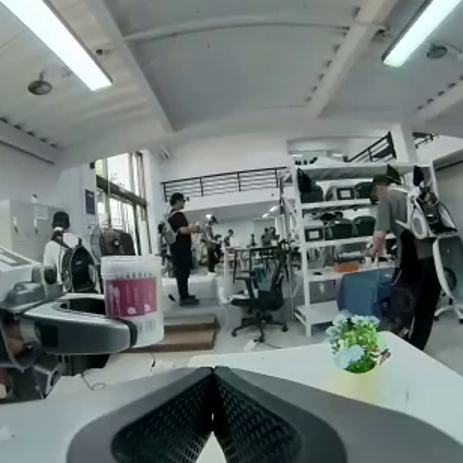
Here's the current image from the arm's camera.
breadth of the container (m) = 0.047
